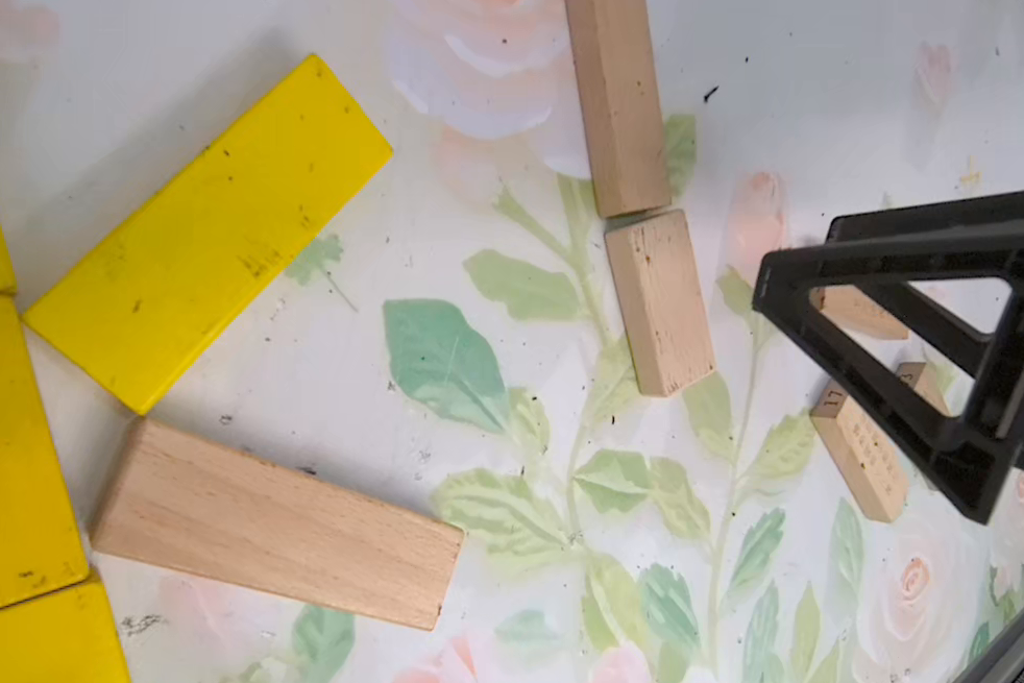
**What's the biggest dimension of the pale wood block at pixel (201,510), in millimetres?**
I'd guess 88 millimetres.

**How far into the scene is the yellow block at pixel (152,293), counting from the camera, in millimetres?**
It's about 158 millimetres away.

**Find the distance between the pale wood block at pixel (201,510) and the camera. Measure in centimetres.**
That's 16.7 centimetres.

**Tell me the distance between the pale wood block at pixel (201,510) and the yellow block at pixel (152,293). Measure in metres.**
Straight line: 0.048 metres.

